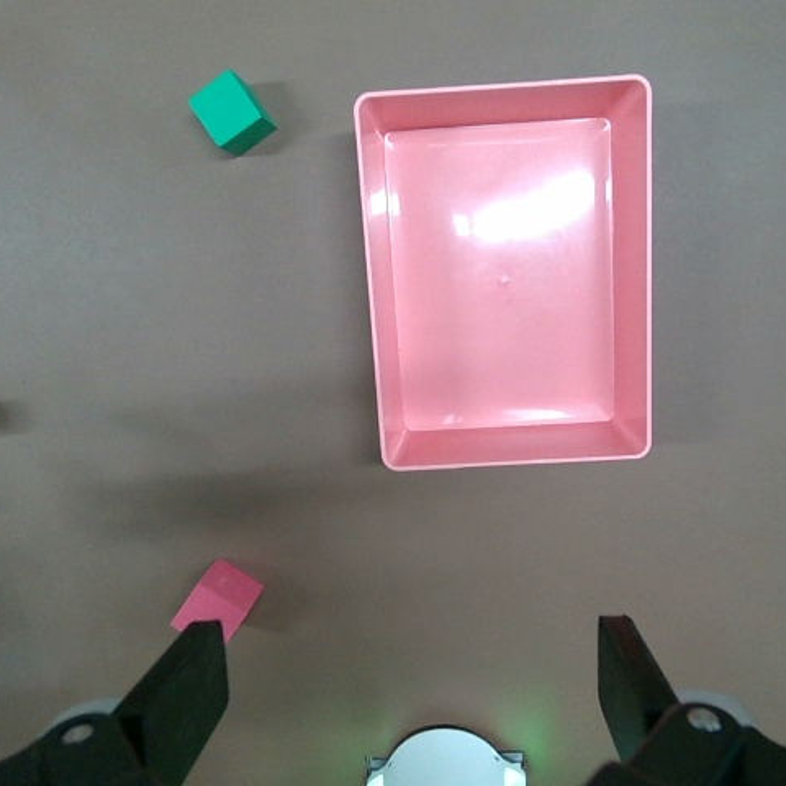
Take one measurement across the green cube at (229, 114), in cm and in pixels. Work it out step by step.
Physical size ≈ 5.4 cm
Opposite edges: (208, 130), (256, 96)
Apparent size = √((256 − 208)² + (130 − 96)²) = 59 px
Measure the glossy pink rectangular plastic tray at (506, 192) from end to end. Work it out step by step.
Physical size ≈ 32.6 cm
Opposite edges: (502, 86), (524, 462)
Apparent size = √((524 − 502)² + (462 − 86)²) = 377 px
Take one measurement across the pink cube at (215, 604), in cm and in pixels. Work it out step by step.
Physical size ≈ 6.1 cm
Opposite edges: (193, 589), (242, 622)
Apparent size = √((242 − 193)² + (622 − 589)²) = 59 px
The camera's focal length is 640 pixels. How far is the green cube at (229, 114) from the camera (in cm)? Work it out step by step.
Distance from the camera = focal length × physical size ÷ apparent size = 640 × 5.4 ÷ 59 = 58.6 cm
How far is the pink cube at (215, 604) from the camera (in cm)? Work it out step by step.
Distance from the camera = focal length × physical size ÷ apparent size = 640 × 6.1 ÷ 59 = 66.2 cm
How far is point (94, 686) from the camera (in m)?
0.74
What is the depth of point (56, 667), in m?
0.74
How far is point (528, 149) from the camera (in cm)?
60.7
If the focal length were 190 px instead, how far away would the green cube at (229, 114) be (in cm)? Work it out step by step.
Distance from the camera = focal length × physical size ÷ apparent size = 190 × 5.4 ÷ 59 = 17.4 cm
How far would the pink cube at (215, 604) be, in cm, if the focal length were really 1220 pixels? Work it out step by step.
Distance from the camera = focal length × physical size ÷ apparent size = 1220 × 6.1 ÷ 59 = 126.1 cm
